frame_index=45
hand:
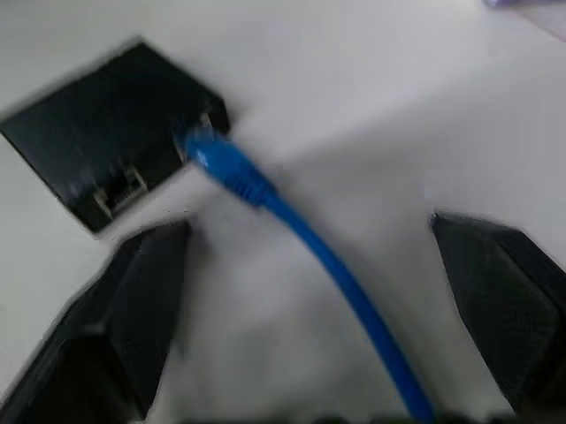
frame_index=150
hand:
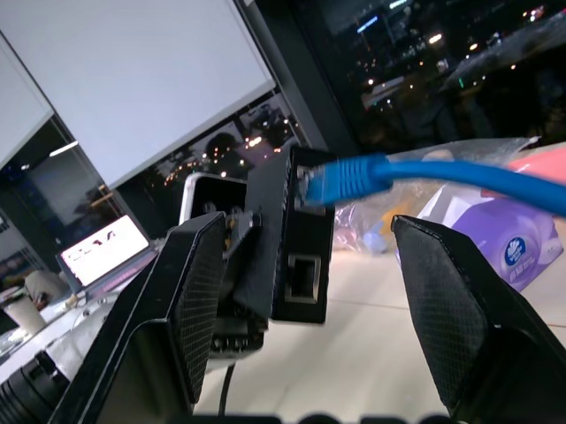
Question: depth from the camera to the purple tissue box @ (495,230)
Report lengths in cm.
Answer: 31.3 cm

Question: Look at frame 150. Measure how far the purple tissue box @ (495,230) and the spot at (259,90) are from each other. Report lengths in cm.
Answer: 85.7 cm

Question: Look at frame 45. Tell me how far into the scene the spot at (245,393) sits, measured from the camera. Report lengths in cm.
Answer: 8.3 cm

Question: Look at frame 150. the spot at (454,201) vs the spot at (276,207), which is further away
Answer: the spot at (454,201)

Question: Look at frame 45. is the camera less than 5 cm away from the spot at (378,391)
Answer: nope

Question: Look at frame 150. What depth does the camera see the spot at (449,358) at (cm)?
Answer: 7.1 cm

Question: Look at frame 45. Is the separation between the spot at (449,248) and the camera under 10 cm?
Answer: yep

